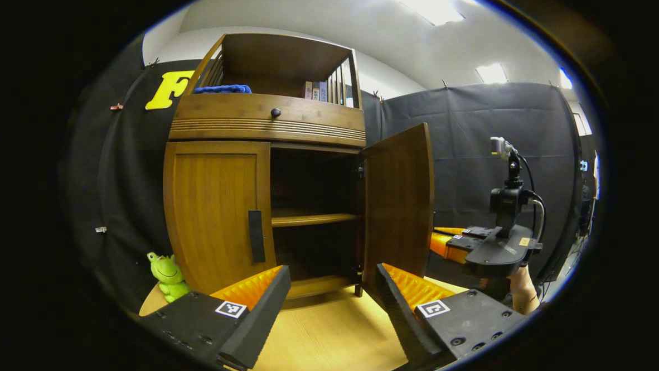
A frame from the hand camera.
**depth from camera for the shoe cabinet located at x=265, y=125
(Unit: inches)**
16.4 inches.

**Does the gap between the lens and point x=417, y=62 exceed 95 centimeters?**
Yep.

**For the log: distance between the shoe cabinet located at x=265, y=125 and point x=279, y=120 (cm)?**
4.3 centimeters.

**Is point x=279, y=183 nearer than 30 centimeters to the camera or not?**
Nope.

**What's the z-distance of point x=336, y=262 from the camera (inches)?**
29.5 inches.

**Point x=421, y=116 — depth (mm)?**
1165 millimeters.

